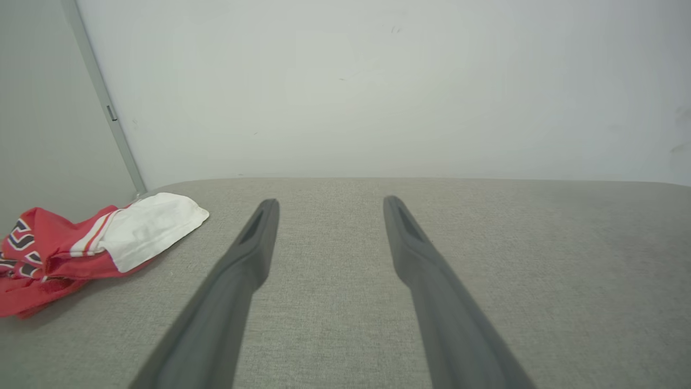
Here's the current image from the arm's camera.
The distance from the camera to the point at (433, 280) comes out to 6.8 centimetres.
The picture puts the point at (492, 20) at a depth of 50.9 centimetres.
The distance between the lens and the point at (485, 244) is 30.4 centimetres.
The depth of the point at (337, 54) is 55.1 centimetres.
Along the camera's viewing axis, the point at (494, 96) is 57.3 centimetres out.
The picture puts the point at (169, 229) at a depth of 32.1 centimetres.
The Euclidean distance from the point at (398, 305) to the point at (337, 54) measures 50.2 centimetres.
